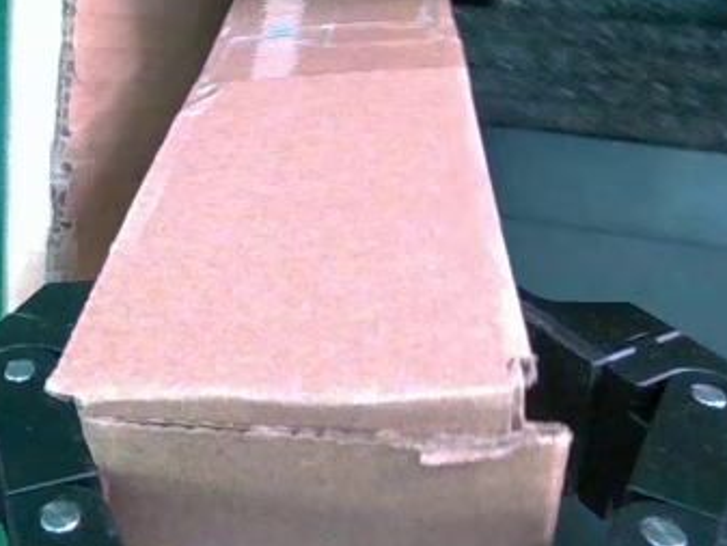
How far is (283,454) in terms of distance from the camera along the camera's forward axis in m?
0.113

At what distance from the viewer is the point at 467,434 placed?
0.113m

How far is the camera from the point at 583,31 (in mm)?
334

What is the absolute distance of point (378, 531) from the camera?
4.62 inches

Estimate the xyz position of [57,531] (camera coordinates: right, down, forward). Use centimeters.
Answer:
(-3.1, 2.6, 9.2)

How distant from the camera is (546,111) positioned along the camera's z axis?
1.138 ft

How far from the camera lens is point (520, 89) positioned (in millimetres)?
345

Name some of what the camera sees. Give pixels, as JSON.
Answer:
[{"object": "small box", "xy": [316, 329]}]

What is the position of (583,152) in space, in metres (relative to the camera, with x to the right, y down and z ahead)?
(0.090, -0.051, 0.404)

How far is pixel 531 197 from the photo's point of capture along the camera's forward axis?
415mm

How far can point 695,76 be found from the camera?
33.1cm
